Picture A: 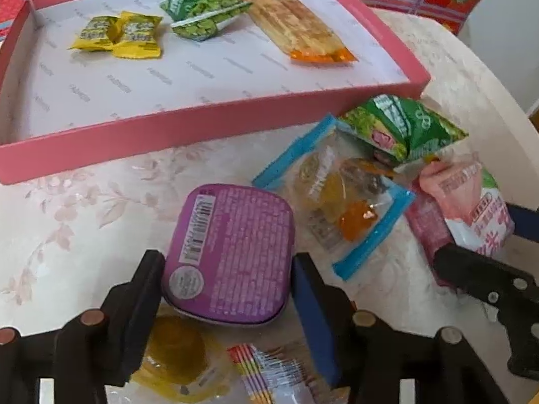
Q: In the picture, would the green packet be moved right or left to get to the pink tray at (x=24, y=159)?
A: left
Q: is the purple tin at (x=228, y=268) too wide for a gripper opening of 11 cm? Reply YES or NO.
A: NO
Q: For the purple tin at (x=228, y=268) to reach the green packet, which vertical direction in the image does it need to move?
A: up
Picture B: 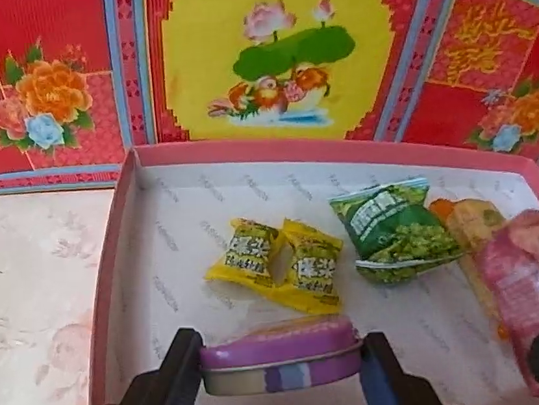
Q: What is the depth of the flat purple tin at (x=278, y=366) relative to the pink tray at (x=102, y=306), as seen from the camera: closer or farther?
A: closer
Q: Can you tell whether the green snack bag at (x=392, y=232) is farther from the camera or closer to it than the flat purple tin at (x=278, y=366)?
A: farther
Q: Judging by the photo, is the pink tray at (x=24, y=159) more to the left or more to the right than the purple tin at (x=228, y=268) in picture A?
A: left
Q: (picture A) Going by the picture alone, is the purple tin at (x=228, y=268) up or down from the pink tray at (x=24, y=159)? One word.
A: down
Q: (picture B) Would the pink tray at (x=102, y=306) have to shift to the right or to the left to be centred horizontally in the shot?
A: right
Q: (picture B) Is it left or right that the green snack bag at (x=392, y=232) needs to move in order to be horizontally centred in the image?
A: left
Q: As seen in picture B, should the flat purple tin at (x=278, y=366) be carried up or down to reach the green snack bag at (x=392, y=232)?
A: up
